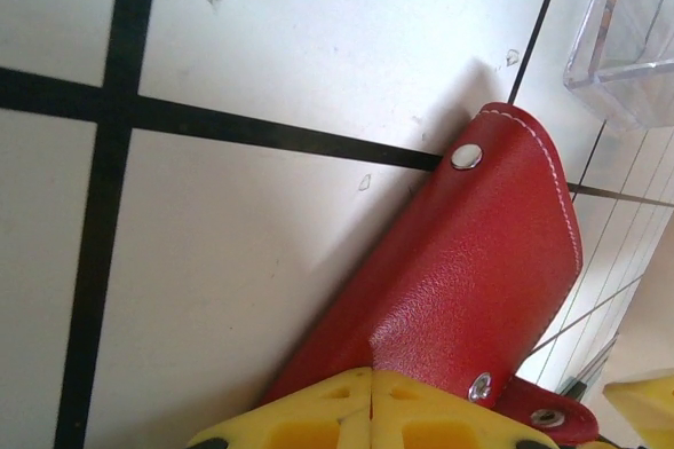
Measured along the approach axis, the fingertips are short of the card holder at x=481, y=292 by 2 cm.
